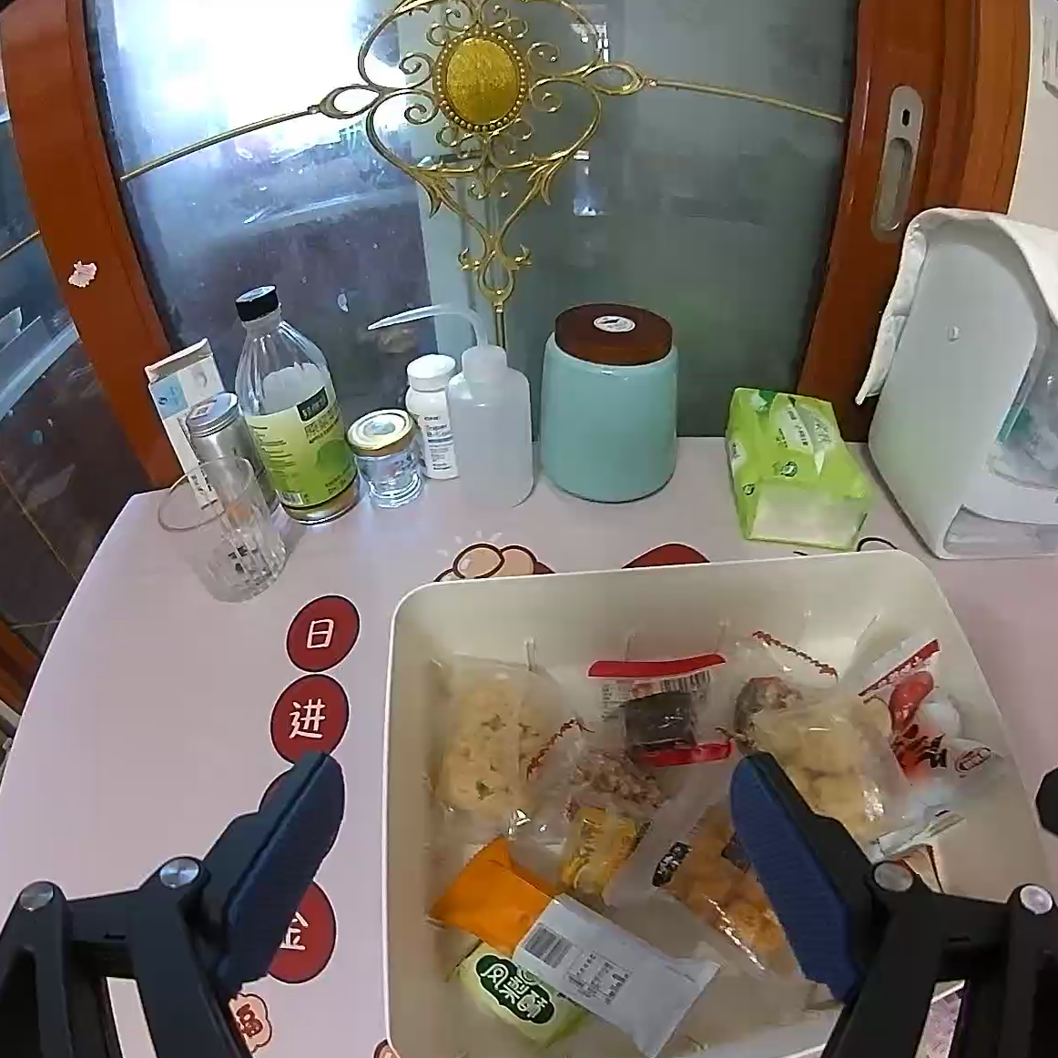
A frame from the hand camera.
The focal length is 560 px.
<question>Which side of the image would the green tissue pack move toward on its way to the green-labelled bottle seen at (x=291, y=421), the left or the right?</question>
<answer>left</answer>
<question>Does moving the green tissue pack to where the yellow-green packet is mean moving it farther from the camera or closer to the camera?</question>
<answer>closer</answer>
<question>Hey, can you tell me if the small jar is narrower than 100 mm?</question>
<answer>yes</answer>
<question>So in this shot, is the squeeze bottle seen at (x=487, y=421) right or left of the green-labelled bottle seen at (x=291, y=421)?</question>
<answer>right</answer>
<question>Compared to the yellow-green packet, is the green-labelled bottle seen at (x=291, y=421) more to the left or to the right in this photo?</question>
<answer>left</answer>
<question>The teal canister: which way does the green-labelled bottle seen at (x=291, y=421) have to move to get there, right or left?</question>
<answer>right</answer>
